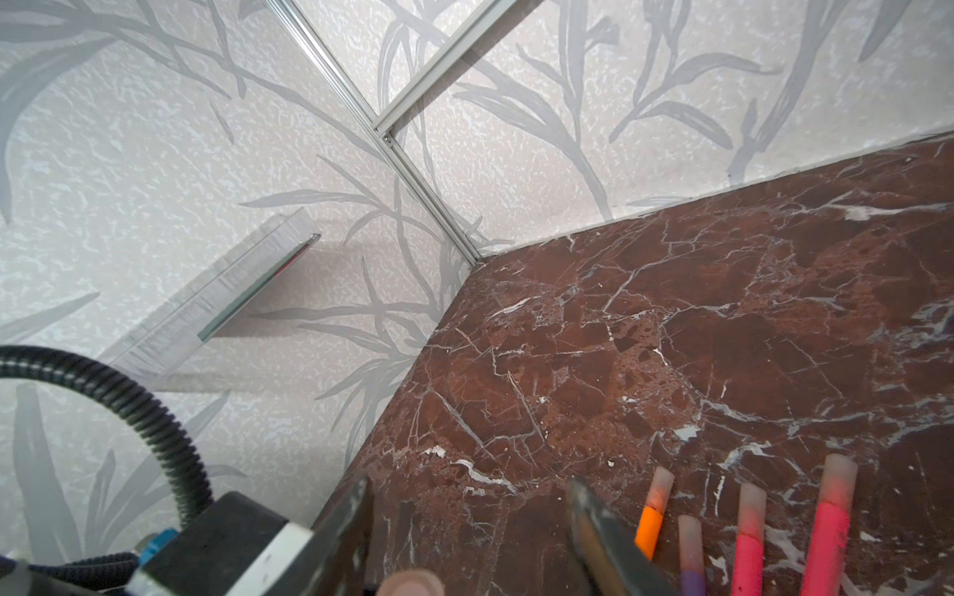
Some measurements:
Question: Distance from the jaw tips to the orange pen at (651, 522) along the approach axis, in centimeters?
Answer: 11.2

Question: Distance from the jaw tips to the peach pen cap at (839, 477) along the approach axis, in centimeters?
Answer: 9.3

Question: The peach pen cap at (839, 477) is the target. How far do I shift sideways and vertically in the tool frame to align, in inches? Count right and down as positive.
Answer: (10.5, 4.8)

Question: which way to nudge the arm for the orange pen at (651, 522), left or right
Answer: right

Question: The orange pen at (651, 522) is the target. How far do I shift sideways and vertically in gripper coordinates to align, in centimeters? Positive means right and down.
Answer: (16.1, 19.9)

